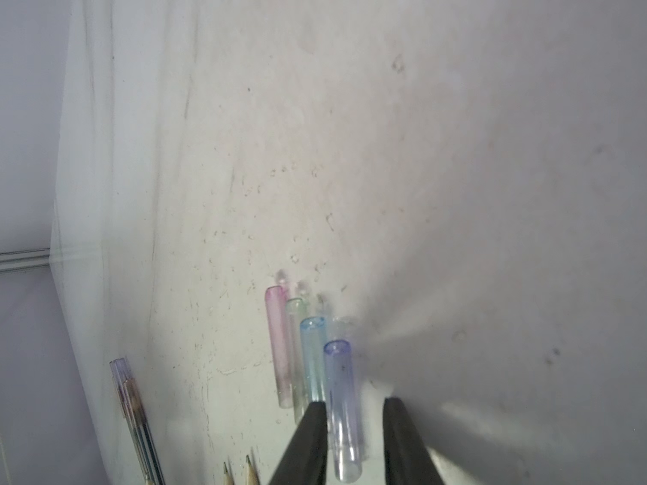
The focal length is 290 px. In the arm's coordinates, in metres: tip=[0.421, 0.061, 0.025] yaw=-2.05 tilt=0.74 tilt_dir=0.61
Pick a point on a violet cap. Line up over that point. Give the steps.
Violet cap: at (343, 392)
Going straight down, the gripper lands at: (371, 400)
Gap right in the image ≈ -0.009 m
Gap up in the image ≈ 0.001 m
Image right, in the arm's axes = (cos(yaw), sin(yaw)) = (cos(-2.05), sin(-2.05)) = (-0.461, -0.887)
Image up, in the arm's axes = (-sin(yaw), cos(yaw)) = (0.887, -0.461)
Move = gap right * image right + gap up * image up = -0.009 * (-0.461, -0.887) + 0.001 * (0.887, -0.461) = (0.005, 0.008) m
New position = tip + move = (0.421, 0.061) + (0.005, 0.008) = (0.426, 0.069) m
Length of the move = sqrt(0.005^2 + 0.008^2) = 0.009 m
Already lined up (within 0.02 m)? 0.009 < 0.02, so yes
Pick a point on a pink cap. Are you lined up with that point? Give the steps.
Pink cap: at (279, 348)
Going straight down, the gripper lands at: (371, 400)
Gap right in the image ≈ -0.041 m
Gap up in the image ≈ 0.009 m
Image right, in the arm's axes = (cos(yaw), sin(yaw)) = (cos(-2.05), sin(-2.05)) = (-0.461, -0.887)
Image up, in the arm's axes = (-sin(yaw), cos(yaw)) = (0.887, -0.461)
Move = gap right * image right + gap up * image up = -0.041 * (-0.461, -0.887) + 0.009 * (0.887, -0.461) = (0.027, 0.032) m
New position = tip + move = (0.421, 0.061) + (0.027, 0.032) = (0.448, 0.093) m
Length of the move = sqrt(0.027^2 + 0.032^2) = 0.042 m
Lined up (within 0.02 m)? 0.042 >= 0.02, so no
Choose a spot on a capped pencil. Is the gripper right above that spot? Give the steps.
Capped pencil: at (129, 392)
Going straight down, the gripper lands at: (371, 400)
Gap right in the image ≈ -0.313 m
Gap up in the image ≈ -0.124 m, after correcting for the viewing angle (in raw pixels, the point is above the landing spot)
Image right, in the arm's axes = (cos(yaw), sin(yaw)) = (cos(-2.05), sin(-2.05)) = (-0.461, -0.887)
Image up, in the arm's axes = (-sin(yaw), cos(yaw)) = (0.887, -0.461)
Move = gap right * image right + gap up * image up = -0.313 * (-0.461, -0.887) + (-0.124) * (0.887, -0.461) = (0.034, 0.335) m
New position = tip + move = (0.421, 0.061) + (0.034, 0.335) = (0.455, 0.396) m
Length of the move = sqrt(0.034^2 + 0.335^2) = 0.337 m
Lined up (within 0.02 m)? 0.337 >= 0.02, so no
